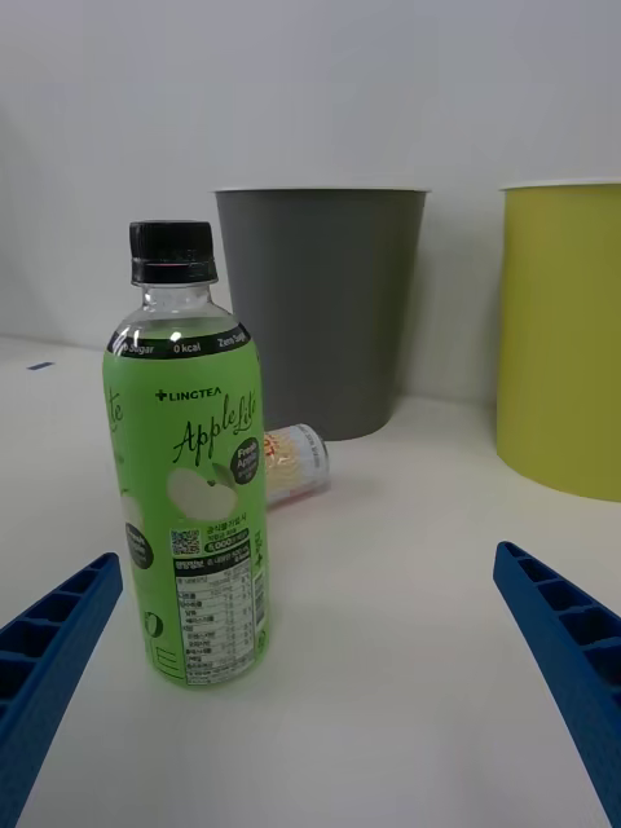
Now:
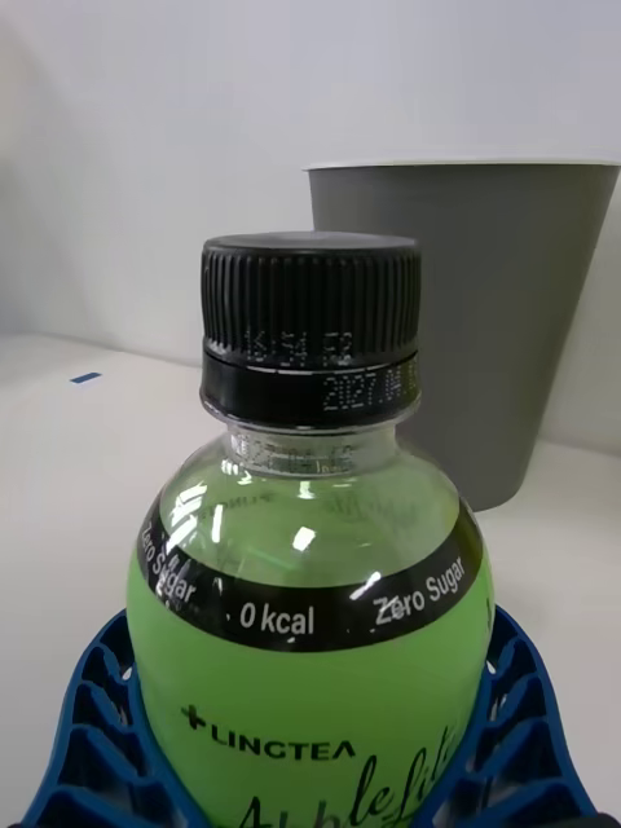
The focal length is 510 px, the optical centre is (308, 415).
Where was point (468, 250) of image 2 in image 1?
[321, 246]
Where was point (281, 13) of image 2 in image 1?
[198, 74]
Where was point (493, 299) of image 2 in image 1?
[342, 280]
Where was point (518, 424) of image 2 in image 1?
[373, 372]
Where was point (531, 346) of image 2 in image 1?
[374, 313]
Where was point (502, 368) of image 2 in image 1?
[355, 329]
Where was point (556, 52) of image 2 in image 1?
[392, 113]
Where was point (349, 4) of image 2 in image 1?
[249, 71]
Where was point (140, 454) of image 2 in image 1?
[93, 415]
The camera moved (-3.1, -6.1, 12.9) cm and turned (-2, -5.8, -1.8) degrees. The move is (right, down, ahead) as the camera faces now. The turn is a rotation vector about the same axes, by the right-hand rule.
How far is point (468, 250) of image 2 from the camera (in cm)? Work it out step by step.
In image 1: (321, 246)
Lens distortion: small
With the camera's turn undone = (321, 246) rotated by (2, 5.8, 1.8) degrees = (379, 226)
Shift in x = 379 - 468 = -89 px
Pixels from centre = 379 - 308 = 71 px
Depth = (focal length × move right - pixels from centre × move ahead) / shift = (510 × (-3.1) - 71 × 12.9) / (-89) = (-1581 - 915.9) / (-89) = -2496.9 / (-89) = 28.1 cm
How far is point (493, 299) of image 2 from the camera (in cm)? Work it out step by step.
In image 1: (342, 280)
Lens distortion: small
With the camera's turn undone = (342, 280) rotated by (2, 5.8, 1.8) degrees = (400, 261)
Shift in x = 400 - 493 = -93 px
Pixels from centre = 400 - 308 = 92 px
Depth = (focal length × move right - pixels from centre × move ahead) / shift = (510 × (-3.1) - 92 × 12.9) / (-93) = (-1581 - 1186.8) / (-93) = -2767.8 / (-93) = 29.8 cm
